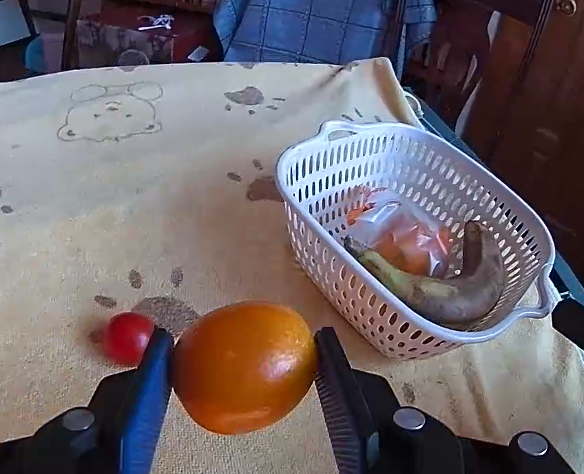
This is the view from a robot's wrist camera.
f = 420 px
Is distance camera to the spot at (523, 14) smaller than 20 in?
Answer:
no
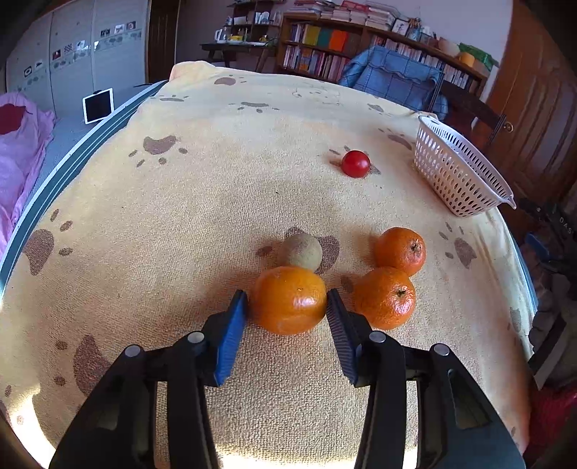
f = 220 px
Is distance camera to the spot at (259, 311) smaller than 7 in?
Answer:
yes
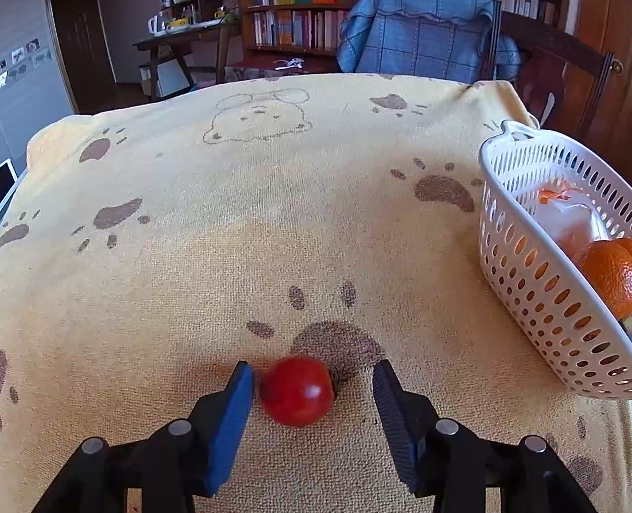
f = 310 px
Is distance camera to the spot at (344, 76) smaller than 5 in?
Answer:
no
